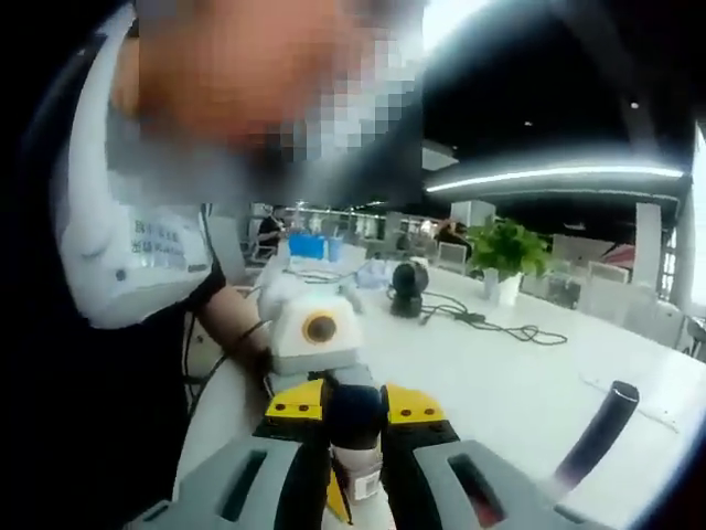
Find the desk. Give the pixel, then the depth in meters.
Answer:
(496,380), 0.296 meters

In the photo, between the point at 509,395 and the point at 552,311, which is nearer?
the point at 509,395

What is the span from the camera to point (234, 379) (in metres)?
0.249

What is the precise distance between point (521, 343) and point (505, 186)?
14.659 feet

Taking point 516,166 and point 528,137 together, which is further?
point 516,166

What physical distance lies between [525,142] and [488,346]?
3.359 m

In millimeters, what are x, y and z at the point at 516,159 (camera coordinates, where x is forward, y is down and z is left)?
(2824, -1787, -2432)

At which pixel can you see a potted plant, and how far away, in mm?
(504, 261), 685 mm

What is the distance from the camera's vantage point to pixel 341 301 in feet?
0.616

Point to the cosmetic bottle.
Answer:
(359, 468)

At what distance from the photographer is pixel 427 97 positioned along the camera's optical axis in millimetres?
2103

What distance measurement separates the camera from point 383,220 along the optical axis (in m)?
5.427

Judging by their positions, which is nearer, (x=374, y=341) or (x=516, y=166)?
(x=374, y=341)

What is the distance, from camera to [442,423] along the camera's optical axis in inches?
2.63

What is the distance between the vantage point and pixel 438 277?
3.912 feet

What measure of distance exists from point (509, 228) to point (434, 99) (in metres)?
2.385

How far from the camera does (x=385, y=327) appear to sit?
50.1 cm

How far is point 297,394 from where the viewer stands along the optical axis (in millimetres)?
87

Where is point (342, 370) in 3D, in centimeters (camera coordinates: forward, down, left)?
(19.2, 8.7, 1.9)

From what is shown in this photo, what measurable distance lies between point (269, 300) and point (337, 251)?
1.262 m

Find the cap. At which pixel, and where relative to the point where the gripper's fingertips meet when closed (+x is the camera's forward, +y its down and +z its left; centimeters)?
(353, 407), offset (-4.5, -0.1, 1.6)
